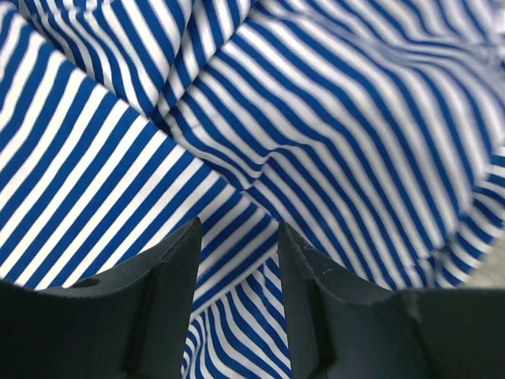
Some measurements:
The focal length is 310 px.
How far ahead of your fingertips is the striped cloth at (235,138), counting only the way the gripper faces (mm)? 38 mm.
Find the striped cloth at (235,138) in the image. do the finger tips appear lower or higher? Lower.
